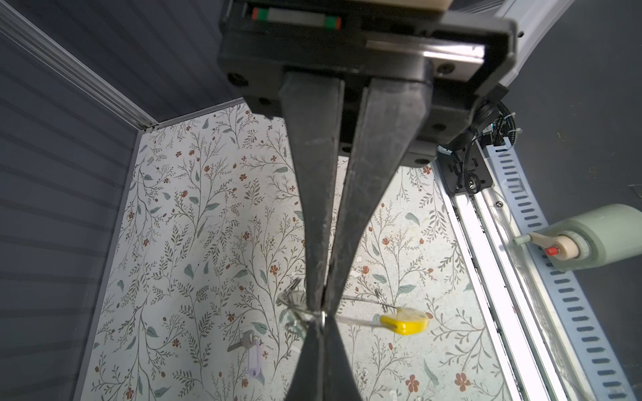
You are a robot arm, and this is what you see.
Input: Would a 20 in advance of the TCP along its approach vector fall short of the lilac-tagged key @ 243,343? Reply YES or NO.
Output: NO
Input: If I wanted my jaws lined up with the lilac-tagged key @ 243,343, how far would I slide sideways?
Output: left by 12.9 cm
